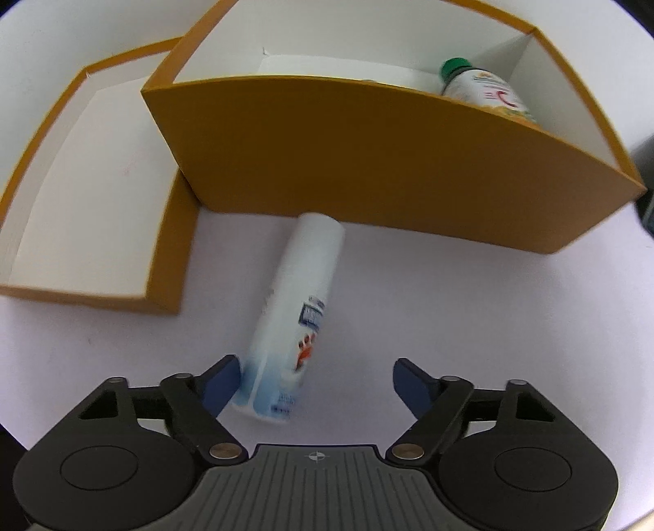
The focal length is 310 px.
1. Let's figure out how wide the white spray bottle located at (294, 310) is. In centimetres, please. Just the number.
3.4
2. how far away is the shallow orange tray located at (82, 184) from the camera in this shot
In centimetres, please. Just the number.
23.4
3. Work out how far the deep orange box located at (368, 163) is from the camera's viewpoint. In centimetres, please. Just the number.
15.7
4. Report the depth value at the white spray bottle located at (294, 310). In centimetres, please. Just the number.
16.9
